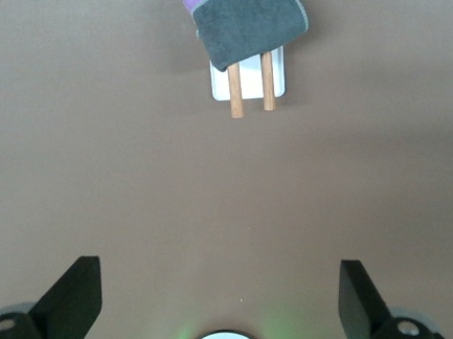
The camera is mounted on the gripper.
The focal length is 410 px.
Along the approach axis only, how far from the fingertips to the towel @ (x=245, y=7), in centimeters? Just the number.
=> 29.9
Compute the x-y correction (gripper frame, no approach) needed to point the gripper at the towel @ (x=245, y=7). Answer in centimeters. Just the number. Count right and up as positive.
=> [0.8, 17.1]
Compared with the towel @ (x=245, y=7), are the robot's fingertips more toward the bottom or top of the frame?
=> bottom
